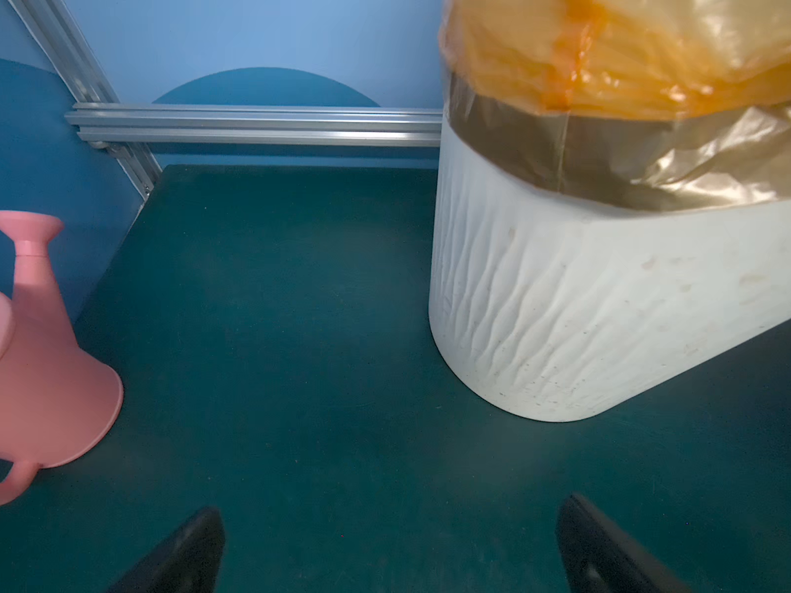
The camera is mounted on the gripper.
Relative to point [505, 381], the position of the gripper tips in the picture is lower.
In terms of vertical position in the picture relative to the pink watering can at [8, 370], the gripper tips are further down.
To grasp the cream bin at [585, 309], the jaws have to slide right.
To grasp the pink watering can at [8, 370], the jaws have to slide left.
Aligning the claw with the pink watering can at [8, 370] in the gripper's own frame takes 24.4 cm left and 3.3 cm down.
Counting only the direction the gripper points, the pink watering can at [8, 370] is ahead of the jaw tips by 12.5 cm.
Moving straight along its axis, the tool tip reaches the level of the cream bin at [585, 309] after 9.5 cm.
